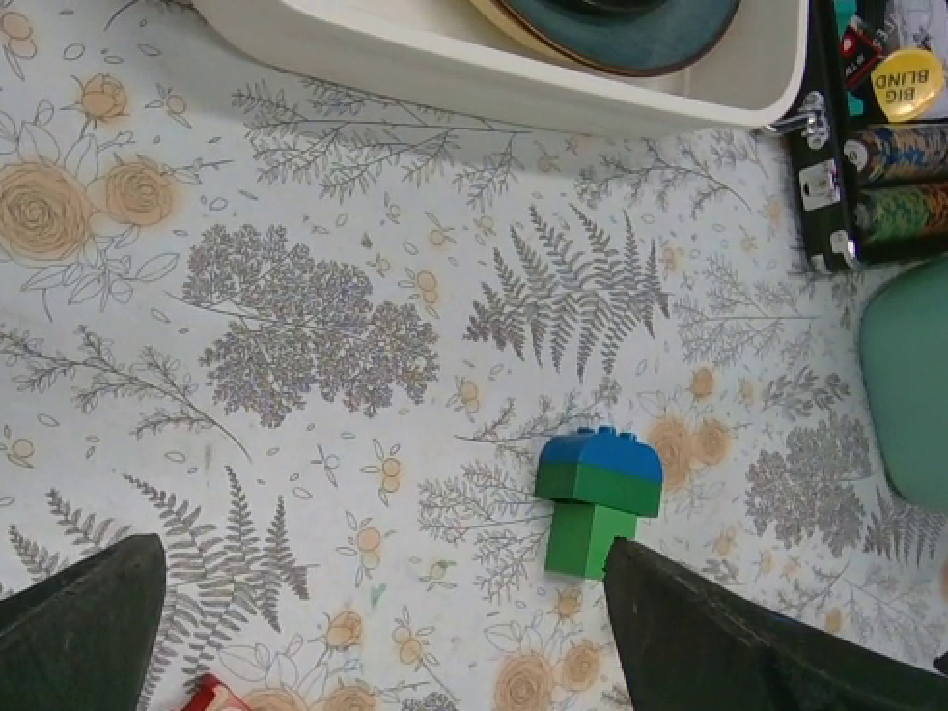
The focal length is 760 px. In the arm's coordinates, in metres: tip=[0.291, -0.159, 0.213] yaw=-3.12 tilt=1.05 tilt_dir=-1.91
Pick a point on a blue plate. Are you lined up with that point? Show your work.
Blue plate: pixel (663, 39)
Going straight down, the gripper lands at: (149, 536)
Error right in the picture ≈ 0.248 m
Error up in the picture ≈ 0.268 m
Picture right, in the arm's axes = (cos(yaw), sin(yaw)) = (cos(-3.12), sin(-3.12)) = (-1.000, -0.022)
Picture up, in the arm's axes = (-sin(yaw), cos(yaw)) = (0.022, -1.000)
Move = error right × picture right + error up × picture up = 0.248 × (-1.000, -0.022) + 0.268 × (0.022, -1.000) = (-0.242, -0.273) m
Target = tip + move = (0.291, -0.159) + (-0.242, -0.273) = (0.049, -0.432) m
Distance to move = √((-0.242)² + (-0.273)²) = 0.365 m
Lined up (within 0.02 m)? 0.365 ≥ 0.02, so no
